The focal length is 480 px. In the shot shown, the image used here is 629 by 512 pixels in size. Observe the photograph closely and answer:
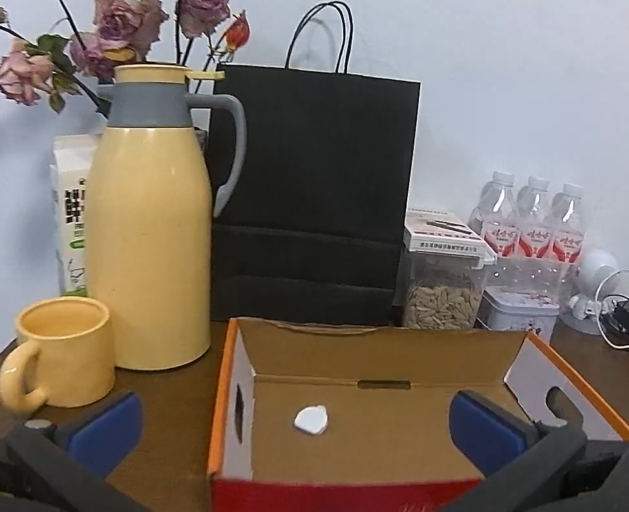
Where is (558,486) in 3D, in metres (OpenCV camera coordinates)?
(0.047, 0.043, 0.076)

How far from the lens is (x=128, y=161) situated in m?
0.428

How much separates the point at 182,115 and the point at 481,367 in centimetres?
41.5

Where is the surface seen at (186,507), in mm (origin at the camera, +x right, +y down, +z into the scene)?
(-92, 182, 307)

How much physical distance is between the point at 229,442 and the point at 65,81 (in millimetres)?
448

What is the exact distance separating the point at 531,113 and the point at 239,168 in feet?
1.547

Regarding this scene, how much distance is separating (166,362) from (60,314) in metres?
0.123

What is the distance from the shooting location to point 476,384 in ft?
1.678

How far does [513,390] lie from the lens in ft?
1.628

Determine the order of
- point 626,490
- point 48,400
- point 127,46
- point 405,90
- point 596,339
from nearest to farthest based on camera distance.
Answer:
point 626,490
point 48,400
point 127,46
point 405,90
point 596,339

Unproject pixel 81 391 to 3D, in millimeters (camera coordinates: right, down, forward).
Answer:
(-216, 124, 399)

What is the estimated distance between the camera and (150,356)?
0.471 meters

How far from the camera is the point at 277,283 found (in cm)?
61.2

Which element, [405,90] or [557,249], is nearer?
[405,90]

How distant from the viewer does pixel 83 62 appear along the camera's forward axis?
49.5cm

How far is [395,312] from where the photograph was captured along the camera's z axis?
648 mm

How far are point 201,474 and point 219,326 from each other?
10.71 inches

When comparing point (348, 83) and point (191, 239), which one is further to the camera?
point (348, 83)

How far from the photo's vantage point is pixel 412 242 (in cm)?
55.5

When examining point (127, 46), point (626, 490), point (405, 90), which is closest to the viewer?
point (626, 490)

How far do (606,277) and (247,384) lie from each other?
0.581 meters

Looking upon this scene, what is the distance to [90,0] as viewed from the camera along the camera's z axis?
1.981 feet
